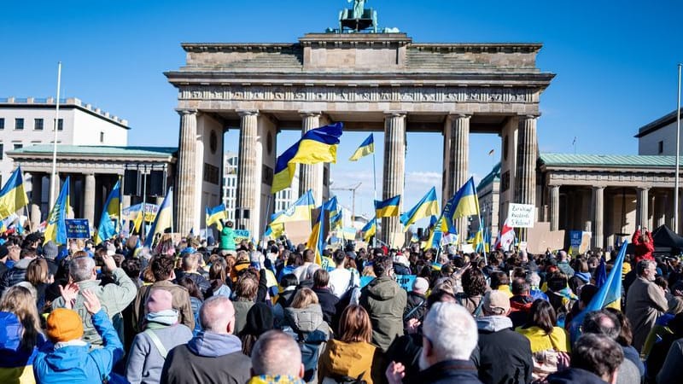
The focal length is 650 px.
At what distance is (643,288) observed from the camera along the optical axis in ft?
29.7

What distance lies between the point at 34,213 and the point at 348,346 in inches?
2270

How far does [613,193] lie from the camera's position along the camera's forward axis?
59.2 m

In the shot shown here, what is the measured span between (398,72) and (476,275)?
4167cm

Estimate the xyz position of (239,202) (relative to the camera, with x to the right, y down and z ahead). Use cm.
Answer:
(-794, 83, 5066)

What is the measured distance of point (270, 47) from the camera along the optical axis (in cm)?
5078

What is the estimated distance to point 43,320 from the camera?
7434 millimetres

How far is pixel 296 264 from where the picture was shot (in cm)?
1333

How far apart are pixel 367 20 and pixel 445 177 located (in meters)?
14.6

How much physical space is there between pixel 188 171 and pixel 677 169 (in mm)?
34717

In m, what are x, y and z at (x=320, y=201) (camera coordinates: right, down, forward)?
(-1.65, 0.77, 51.19)

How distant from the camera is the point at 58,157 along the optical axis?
56188 mm

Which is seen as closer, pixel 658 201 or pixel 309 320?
pixel 309 320

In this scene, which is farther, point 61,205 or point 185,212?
point 185,212

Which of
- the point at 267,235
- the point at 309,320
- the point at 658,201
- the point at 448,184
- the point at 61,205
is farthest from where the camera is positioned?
the point at 658,201

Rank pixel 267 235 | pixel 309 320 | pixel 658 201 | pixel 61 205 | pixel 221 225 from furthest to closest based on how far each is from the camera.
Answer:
1. pixel 658 201
2. pixel 221 225
3. pixel 267 235
4. pixel 61 205
5. pixel 309 320

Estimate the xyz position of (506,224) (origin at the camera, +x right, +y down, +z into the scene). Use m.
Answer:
(5.59, 1.08, 22.02)

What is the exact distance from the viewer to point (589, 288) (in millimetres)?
7840

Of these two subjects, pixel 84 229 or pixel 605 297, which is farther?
pixel 84 229

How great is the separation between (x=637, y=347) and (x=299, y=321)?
17.0 feet

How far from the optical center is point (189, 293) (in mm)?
8141

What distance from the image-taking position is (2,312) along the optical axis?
567 centimetres

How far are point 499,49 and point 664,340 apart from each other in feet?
146
